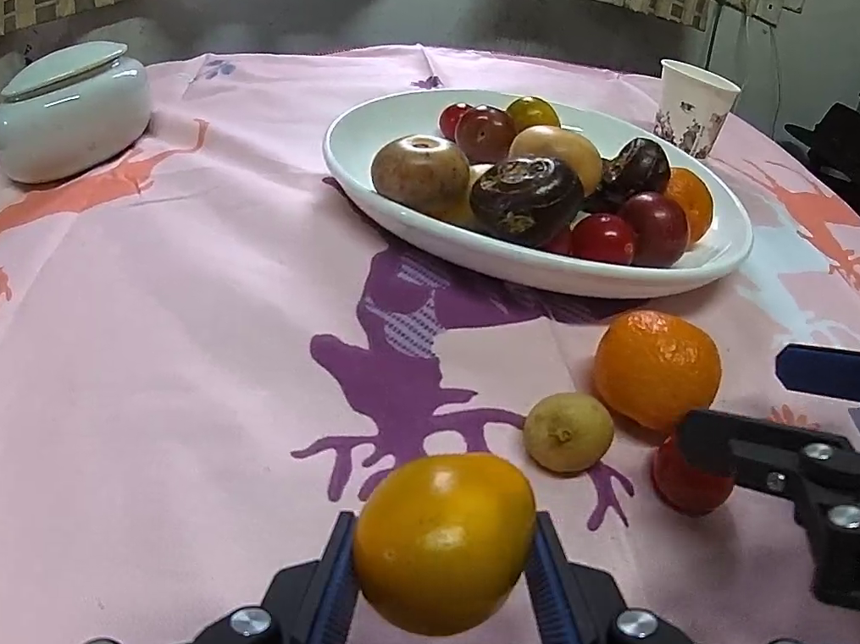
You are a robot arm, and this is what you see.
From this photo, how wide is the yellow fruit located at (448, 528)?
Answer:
3.6 cm
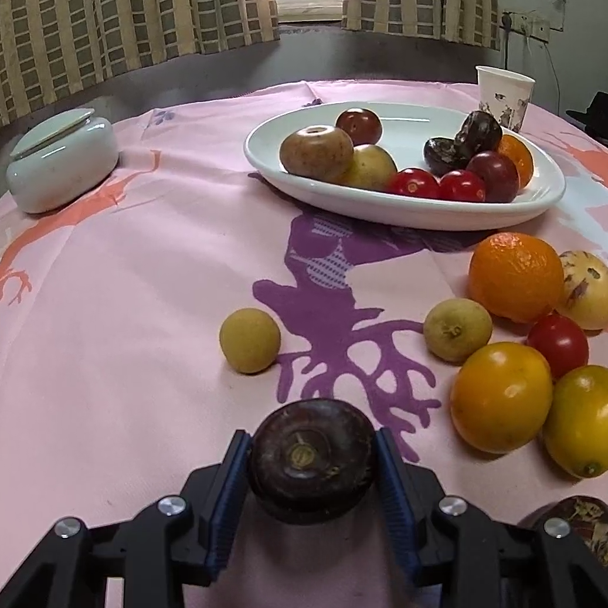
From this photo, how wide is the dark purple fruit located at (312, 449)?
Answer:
3.8 cm
